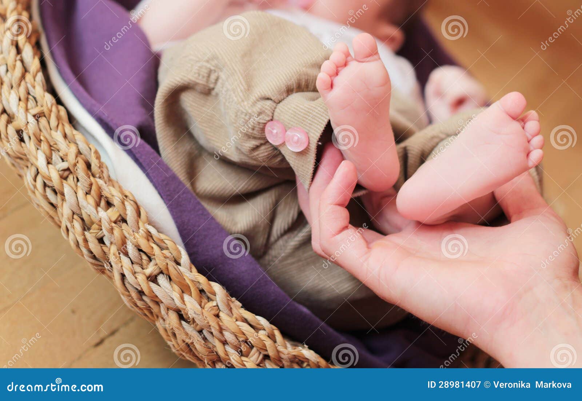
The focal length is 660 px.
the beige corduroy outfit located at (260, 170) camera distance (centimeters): 34.3
